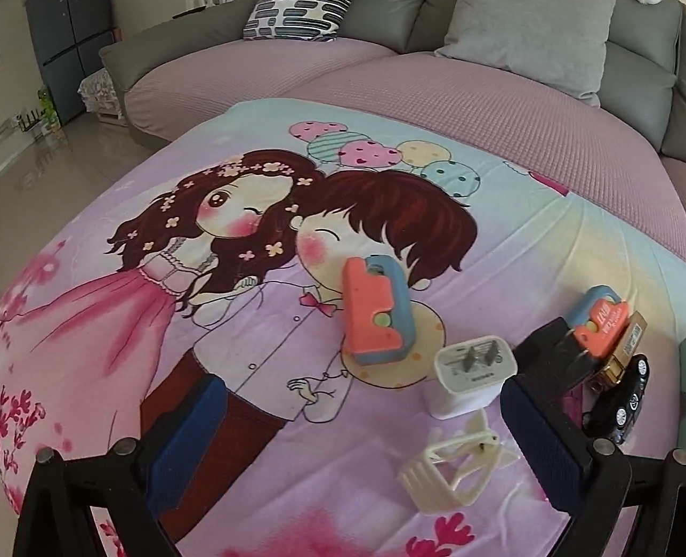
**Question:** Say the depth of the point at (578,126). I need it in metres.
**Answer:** roughly 0.41 metres

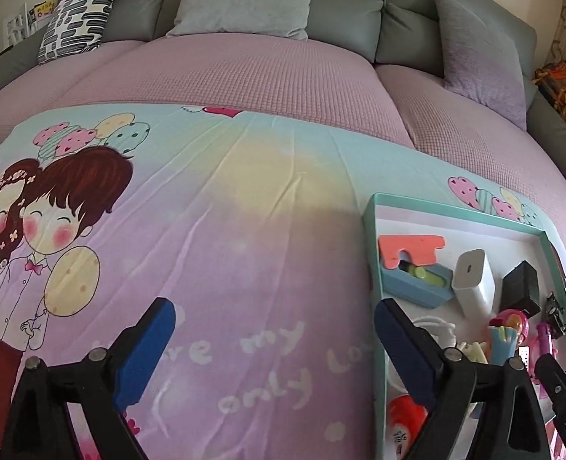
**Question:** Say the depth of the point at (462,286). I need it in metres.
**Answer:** roughly 0.16 metres

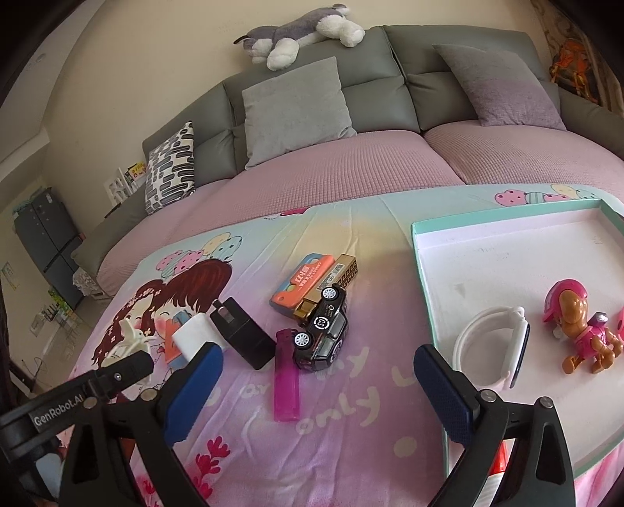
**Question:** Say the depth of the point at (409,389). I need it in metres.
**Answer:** roughly 0.14 metres

